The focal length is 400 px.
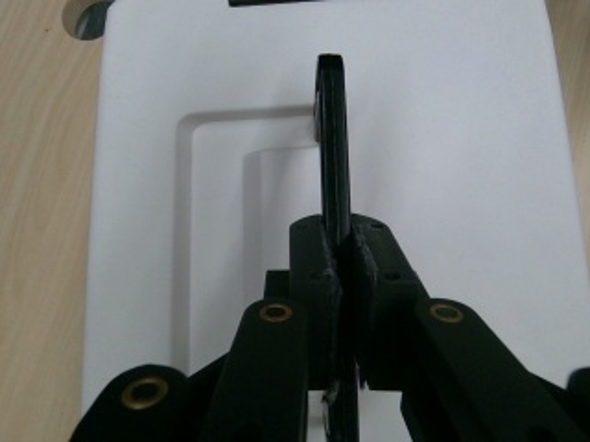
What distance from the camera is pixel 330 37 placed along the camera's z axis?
6.04 inches

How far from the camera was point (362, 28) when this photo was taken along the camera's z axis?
154 millimetres

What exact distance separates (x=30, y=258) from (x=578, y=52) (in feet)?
1.43

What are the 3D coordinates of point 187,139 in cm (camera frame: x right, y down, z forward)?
(-4.1, -3.1, 15.4)

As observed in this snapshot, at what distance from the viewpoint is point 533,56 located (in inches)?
5.63

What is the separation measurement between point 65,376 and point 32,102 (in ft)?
0.71

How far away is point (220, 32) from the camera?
15.9cm

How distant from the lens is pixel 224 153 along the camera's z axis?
152mm

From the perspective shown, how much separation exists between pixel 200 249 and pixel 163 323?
0.090ft

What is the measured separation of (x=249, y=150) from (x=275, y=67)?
3.4cm

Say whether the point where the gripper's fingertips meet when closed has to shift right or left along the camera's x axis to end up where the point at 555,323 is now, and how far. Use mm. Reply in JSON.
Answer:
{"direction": "right", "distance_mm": 63}

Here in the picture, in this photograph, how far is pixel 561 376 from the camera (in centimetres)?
10.9

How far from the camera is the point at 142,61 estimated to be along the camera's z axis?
16.0 centimetres

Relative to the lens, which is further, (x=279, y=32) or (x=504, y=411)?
(x=279, y=32)

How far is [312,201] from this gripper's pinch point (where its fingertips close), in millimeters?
30

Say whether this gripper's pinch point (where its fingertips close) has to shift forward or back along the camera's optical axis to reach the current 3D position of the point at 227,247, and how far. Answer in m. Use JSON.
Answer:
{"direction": "forward", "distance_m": 0.026}

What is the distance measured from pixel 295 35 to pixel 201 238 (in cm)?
8.6

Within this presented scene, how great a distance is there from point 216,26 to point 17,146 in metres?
0.25

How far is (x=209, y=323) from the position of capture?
5.15 inches

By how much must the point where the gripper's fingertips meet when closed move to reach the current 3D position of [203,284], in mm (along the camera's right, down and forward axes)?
(-42, 14, 23)

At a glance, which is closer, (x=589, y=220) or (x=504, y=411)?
(x=504, y=411)

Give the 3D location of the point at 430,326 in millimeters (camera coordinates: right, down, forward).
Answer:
(23, 18, 67)

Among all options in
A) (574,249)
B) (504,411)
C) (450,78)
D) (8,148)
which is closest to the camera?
(504,411)

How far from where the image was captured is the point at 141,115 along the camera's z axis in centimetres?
15.4

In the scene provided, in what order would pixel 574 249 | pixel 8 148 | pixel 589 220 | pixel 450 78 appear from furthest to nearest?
pixel 8 148
pixel 589 220
pixel 450 78
pixel 574 249

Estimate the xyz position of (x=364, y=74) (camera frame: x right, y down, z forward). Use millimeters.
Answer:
(26, -55, 149)

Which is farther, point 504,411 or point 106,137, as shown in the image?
point 106,137
